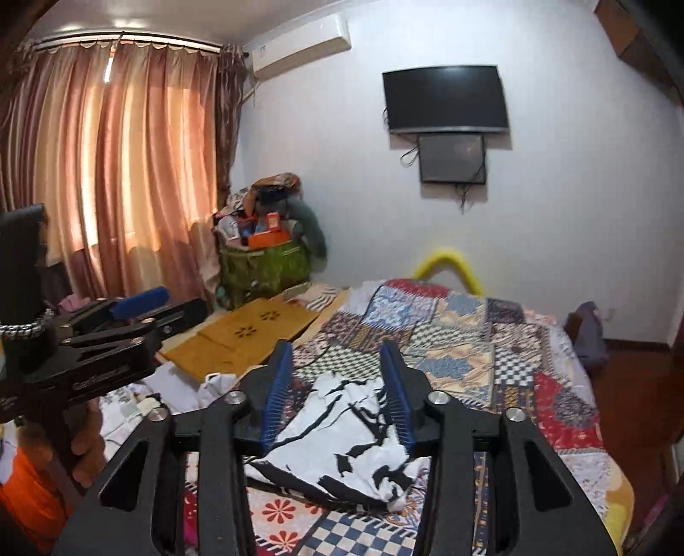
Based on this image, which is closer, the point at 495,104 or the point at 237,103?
the point at 495,104

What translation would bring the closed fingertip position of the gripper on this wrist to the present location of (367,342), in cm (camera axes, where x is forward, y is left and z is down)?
(62.4, -9.6, 13.5)

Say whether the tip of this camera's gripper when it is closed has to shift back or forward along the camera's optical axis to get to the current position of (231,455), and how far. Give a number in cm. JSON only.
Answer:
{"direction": "back", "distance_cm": 7.4}

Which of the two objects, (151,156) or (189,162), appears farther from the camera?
(189,162)

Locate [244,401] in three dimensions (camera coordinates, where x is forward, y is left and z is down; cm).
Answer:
(7.5, 2.9, 3.8)

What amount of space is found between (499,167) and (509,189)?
0.137m

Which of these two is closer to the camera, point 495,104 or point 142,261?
point 495,104

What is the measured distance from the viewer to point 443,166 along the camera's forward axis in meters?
1.300

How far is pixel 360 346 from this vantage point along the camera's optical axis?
0.742m

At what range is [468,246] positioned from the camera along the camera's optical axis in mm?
1455

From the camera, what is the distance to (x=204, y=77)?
149.8 centimetres

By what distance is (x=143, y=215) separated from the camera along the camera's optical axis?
1.340m

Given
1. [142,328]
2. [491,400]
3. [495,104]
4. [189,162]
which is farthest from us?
[189,162]

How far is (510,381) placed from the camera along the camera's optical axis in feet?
1.376

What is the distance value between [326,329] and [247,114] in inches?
83.54

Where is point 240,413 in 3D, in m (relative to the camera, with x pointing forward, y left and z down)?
(0.072, 0.029, 0.040)

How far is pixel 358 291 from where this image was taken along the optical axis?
3.229 feet

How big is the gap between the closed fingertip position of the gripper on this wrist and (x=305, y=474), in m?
0.224

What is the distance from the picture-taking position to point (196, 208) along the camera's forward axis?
1.750 meters

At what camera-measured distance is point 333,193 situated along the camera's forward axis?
1.792m

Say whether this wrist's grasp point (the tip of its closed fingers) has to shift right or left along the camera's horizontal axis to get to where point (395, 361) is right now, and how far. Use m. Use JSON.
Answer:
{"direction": "right", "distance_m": 0.023}

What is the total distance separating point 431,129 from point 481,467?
1552 millimetres

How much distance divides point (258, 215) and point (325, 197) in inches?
19.95

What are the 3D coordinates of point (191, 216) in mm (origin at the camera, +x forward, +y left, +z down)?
(1717, 1062, -504)

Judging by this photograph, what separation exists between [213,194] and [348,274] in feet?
4.083

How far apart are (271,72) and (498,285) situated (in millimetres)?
2370

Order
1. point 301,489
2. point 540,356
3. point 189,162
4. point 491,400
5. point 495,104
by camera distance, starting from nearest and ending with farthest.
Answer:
point 301,489 < point 491,400 < point 540,356 < point 495,104 < point 189,162
